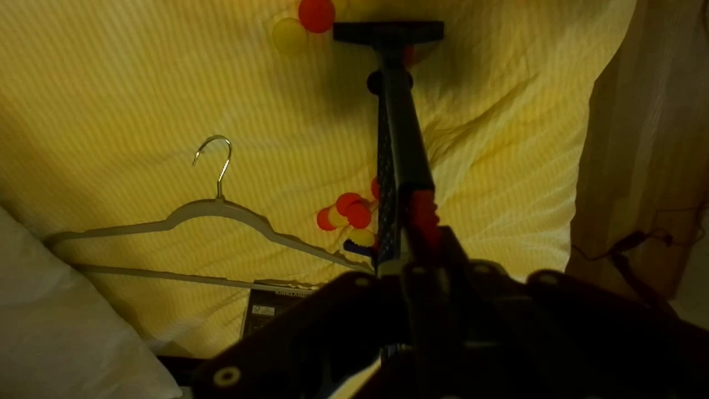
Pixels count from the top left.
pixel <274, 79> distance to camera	385 mm
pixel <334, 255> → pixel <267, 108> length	211 mm
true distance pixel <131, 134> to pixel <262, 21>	175 mm
